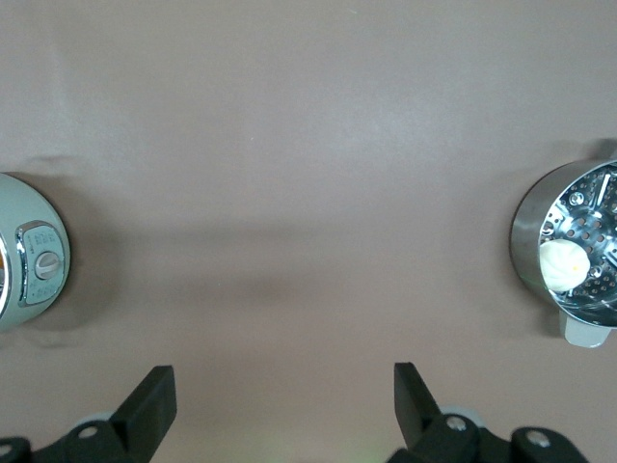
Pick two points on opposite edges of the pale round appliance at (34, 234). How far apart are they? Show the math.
Actual span ≈ 19.0 cm
Opposite edges: (34, 190), (34, 315)
Span in the image = 315 − 190 = 125 px
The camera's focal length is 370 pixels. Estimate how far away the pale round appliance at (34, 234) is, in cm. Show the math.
Distance = focal length × actual span / span in the image = 370 × 19.0 / 125 = 56.2 cm
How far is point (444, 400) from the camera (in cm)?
63.1
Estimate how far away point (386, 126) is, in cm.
56.3
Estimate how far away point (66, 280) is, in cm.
62.3
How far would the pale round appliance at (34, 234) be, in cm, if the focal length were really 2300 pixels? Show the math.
Distance = focal length × actual span / span in the image = 2300 × 19.0 / 125 = 349.6 cm
